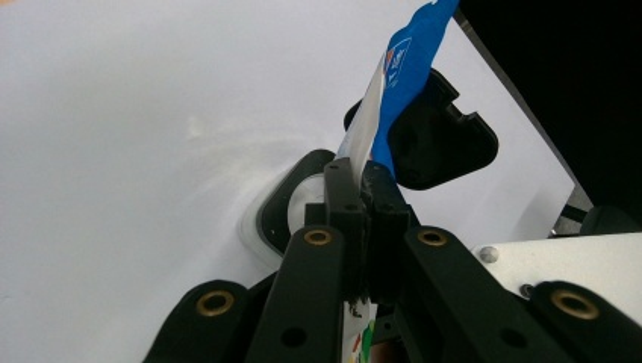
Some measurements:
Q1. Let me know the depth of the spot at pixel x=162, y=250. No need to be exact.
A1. About 240 mm

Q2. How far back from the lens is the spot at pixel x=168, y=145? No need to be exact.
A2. About 257 mm

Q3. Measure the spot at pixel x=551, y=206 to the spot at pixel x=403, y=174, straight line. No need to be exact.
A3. About 348 mm

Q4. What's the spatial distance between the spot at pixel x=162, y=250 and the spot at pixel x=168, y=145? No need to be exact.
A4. About 80 mm

